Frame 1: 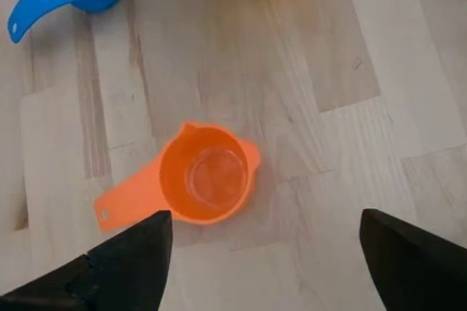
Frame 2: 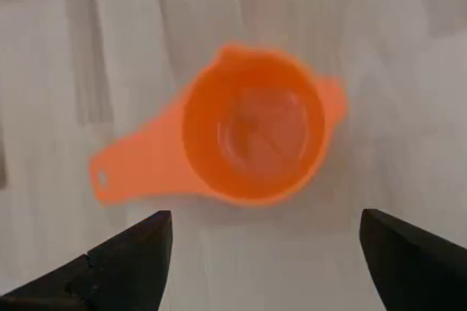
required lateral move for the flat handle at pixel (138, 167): Left.
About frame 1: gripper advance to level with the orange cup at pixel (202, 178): 6.7 in.
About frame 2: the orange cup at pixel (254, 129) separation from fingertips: 3.7 in.
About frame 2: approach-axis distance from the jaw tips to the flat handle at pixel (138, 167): 2.9 in.
